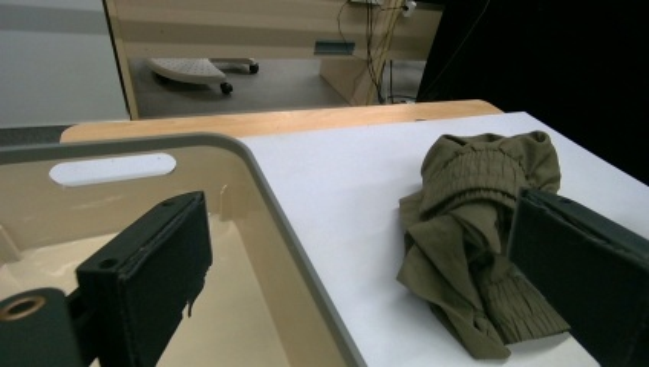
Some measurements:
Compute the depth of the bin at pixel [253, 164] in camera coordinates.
25.4 centimeters
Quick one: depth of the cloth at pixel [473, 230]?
24.0 centimeters
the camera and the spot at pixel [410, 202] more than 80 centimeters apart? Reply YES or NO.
NO
